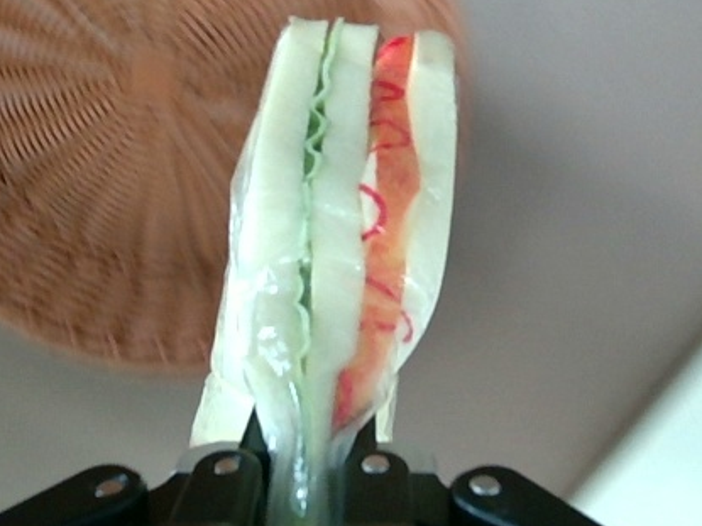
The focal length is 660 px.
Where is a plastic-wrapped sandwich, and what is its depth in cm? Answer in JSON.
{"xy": [340, 202], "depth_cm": 13.7}
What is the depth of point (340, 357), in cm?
12.8
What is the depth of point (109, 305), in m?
0.348
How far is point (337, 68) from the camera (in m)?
0.155
